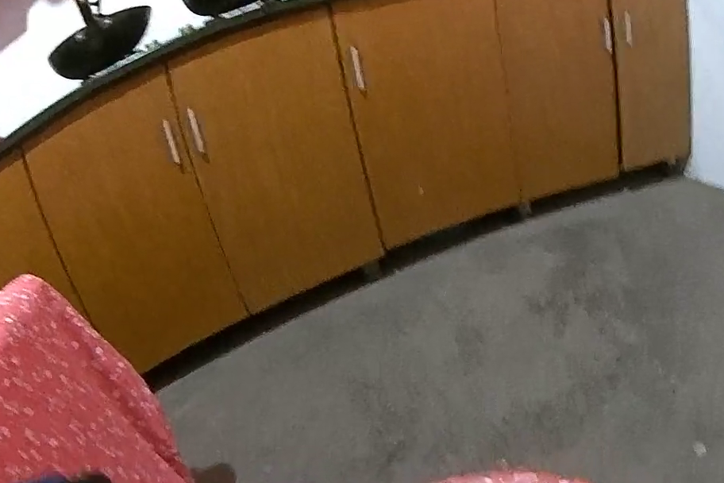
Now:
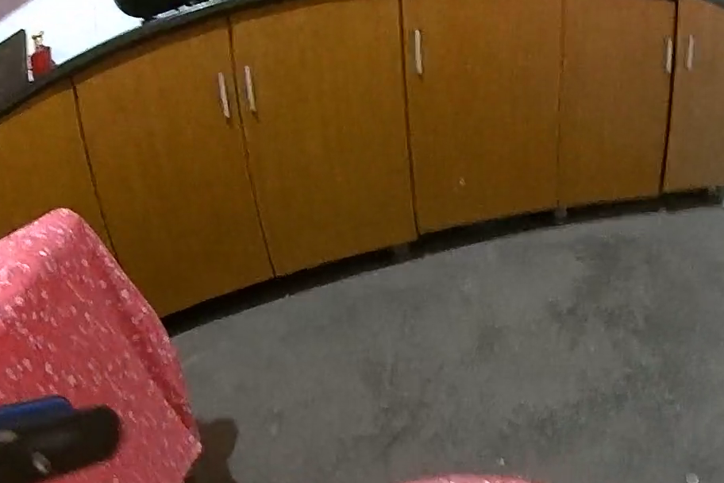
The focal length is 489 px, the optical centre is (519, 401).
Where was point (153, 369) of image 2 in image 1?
[139, 423]
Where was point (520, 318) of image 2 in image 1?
[500, 316]
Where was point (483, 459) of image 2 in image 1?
[484, 462]
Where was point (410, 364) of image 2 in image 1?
[397, 379]
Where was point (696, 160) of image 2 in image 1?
[651, 133]
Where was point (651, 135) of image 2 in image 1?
[602, 116]
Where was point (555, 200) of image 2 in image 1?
[517, 195]
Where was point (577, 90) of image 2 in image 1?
[521, 82]
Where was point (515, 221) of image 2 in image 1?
[480, 223]
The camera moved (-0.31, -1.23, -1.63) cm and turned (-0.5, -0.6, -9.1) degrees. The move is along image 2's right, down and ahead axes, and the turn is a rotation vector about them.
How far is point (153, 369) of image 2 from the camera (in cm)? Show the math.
In image 1: (139, 423)
Lens distortion: too large to triangulate
Estimated depth ~ 53.2 cm
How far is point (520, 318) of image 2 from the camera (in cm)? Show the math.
In image 1: (500, 316)
Lens distortion: small
Without the rotation = (500, 316) rotated by (0.5, 0.6, 9.1) degrees = (519, 310)
Parallax in y = 310 - 318 = -8 px, too small to triangulate
Estimated depth ~ 103.0 cm
